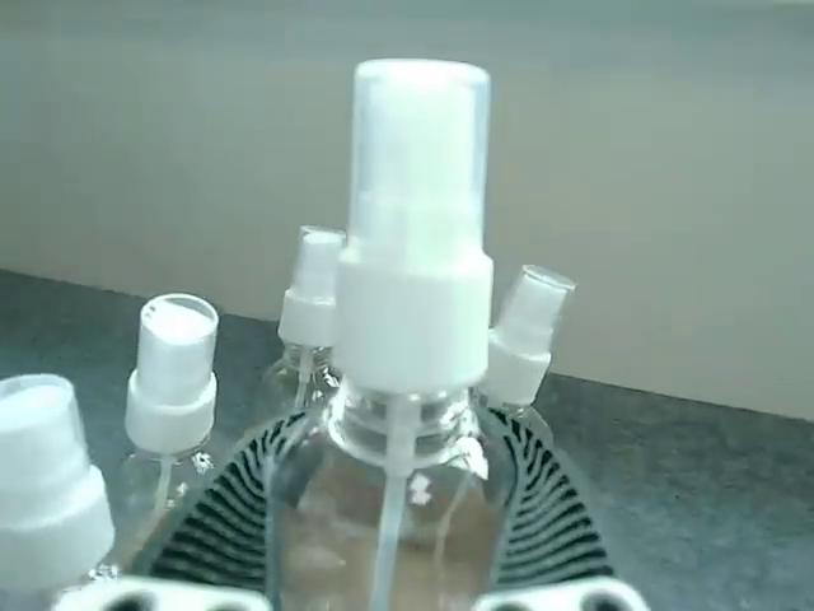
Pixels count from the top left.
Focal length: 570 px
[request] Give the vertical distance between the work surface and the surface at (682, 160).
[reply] ~0.151 meters.
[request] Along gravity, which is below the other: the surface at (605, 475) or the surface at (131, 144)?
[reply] The surface at (605, 475).
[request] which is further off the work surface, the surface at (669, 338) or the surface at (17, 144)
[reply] The surface at (17, 144).
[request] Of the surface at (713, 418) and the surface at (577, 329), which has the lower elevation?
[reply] The surface at (713, 418).
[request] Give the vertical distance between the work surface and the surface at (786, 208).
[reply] ~0.130 meters.
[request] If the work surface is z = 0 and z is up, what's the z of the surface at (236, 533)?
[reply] ~0.140 meters.
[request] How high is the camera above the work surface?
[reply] ~0.209 meters.
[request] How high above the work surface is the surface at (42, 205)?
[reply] ~0.066 meters.
